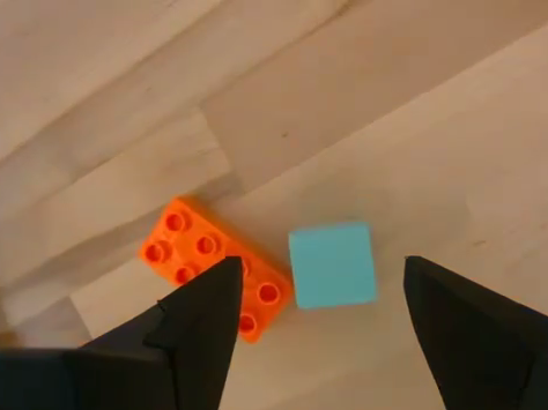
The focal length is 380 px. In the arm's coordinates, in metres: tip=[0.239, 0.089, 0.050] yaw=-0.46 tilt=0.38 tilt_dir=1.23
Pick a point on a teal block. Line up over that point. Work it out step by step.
Teal block: pixel (333, 265)
Going straight down, the gripper lands at: (315, 263)
Offset right in the picture ~ 0.007 m
Offset up in the picture ~ 0.000 m
Picture right, in the arm's axes = (cos(yaw), sin(yaw)) = (cos(-0.46), sin(-0.46)) = (0.896, -0.444)
Picture up, in the arm's axes = (-sin(yaw), cos(yaw)) = (0.444, 0.896)
Move = offset right * picture right + offset up * picture up = 0.007 * (0.896, -0.444) + 0.000 * (0.444, 0.896) = (0.006, -0.003) m
Target = tip + move = (0.239, 0.089) + (0.006, -0.003) = (0.245, 0.086) m
Length of the move = sqrt(0.006**2 + (-0.003)**2) = 0.007 m
Lined up to begin with (within 0.02 m)? 0.007 < 0.02, so yes
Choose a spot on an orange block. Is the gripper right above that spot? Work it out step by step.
Orange block: pixel (192, 250)
Going straight down, the gripper lands at: (315, 263)
Offset right in the picture ~ -0.051 m
Offset up in the picture ~ 0.005 m
Picture right, in the arm's axes = (cos(yaw), sin(yaw)) = (cos(-0.46), sin(-0.46)) = (0.896, -0.444)
Picture up, in the arm's axes = (-sin(yaw), cos(yaw)) = (0.444, 0.896)
Move = offset right * picture right + offset up * picture up = -0.051 * (0.896, -0.444) + 0.005 * (0.444, 0.896) = (-0.043, 0.027) m
Target = tip + move = (0.239, 0.089) + (-0.043, 0.027) = (0.196, 0.116) m
Length of the move = sqrt((-0.043)**2 + 0.027**2) = 0.051 m
Lined up (within 0.02 m)? 0.051 >= 0.02, so no
